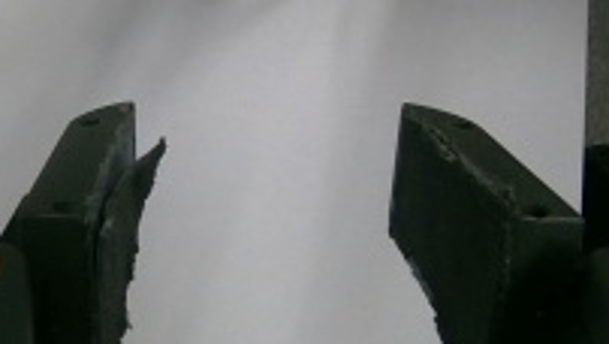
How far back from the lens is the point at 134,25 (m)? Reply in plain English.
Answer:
The camera sees the point at 134,25 at a depth of 0.257 meters.
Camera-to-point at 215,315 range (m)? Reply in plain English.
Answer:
From where the picture was taken, the point at 215,315 is about 0.217 meters away.
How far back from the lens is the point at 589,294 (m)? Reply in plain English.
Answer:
In this image, the depth of the point at 589,294 is roughly 0.074 meters.
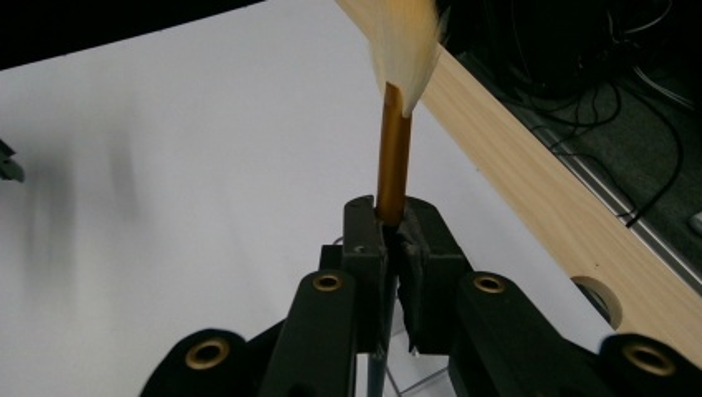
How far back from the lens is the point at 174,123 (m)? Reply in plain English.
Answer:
The camera sees the point at 174,123 at a depth of 0.410 meters.
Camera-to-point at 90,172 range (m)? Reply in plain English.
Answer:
From where the picture was taken, the point at 90,172 is about 0.377 meters away.
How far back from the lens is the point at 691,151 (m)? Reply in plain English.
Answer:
In this image, the depth of the point at 691,151 is roughly 1.139 meters.
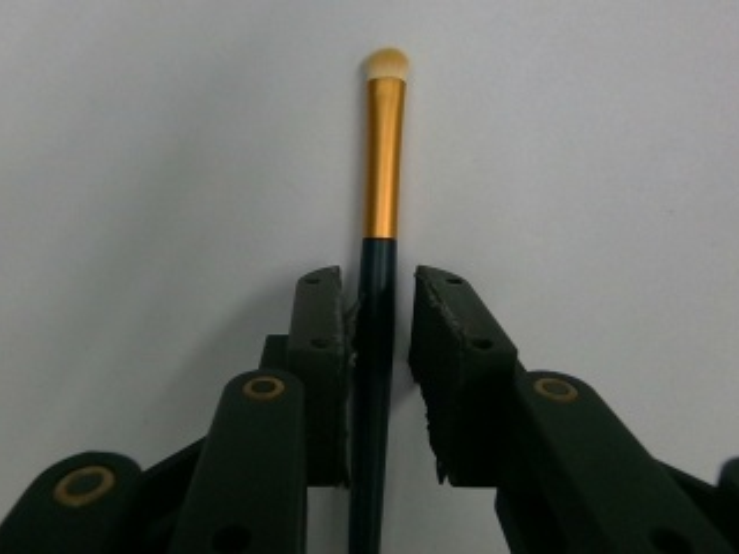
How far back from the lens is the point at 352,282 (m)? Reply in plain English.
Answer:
The camera sees the point at 352,282 at a depth of 0.113 meters.
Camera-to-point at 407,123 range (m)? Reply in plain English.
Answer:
From where the picture was taken, the point at 407,123 is about 0.118 meters away.
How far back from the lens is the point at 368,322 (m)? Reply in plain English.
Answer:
In this image, the depth of the point at 368,322 is roughly 0.095 meters.
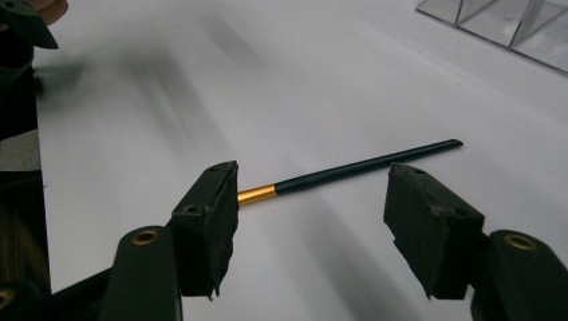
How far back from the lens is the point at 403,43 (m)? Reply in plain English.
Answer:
The camera sees the point at 403,43 at a depth of 0.221 meters.
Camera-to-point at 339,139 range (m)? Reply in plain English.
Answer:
From where the picture was taken, the point at 339,139 is about 0.186 meters away.
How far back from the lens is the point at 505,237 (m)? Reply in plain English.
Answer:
In this image, the depth of the point at 505,237 is roughly 0.062 meters.
